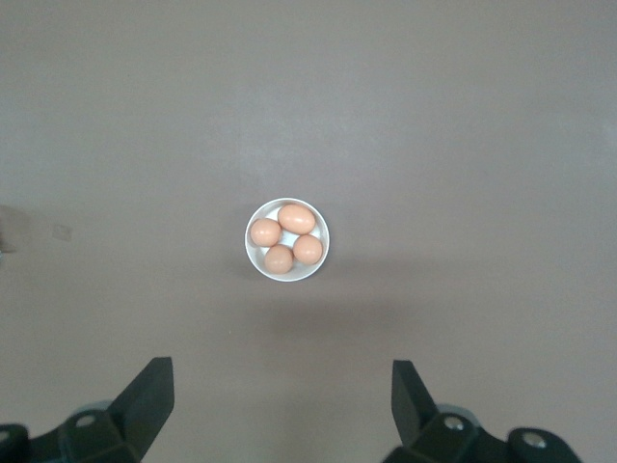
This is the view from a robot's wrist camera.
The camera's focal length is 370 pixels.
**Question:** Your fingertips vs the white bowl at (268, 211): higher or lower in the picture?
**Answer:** lower

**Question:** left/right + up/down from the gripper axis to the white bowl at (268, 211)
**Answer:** left 4.8 cm, up 4.6 cm

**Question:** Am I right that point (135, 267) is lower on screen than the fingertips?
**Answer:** no

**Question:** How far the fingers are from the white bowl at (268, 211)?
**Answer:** 40.3 cm

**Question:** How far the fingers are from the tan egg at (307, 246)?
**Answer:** 36.9 cm

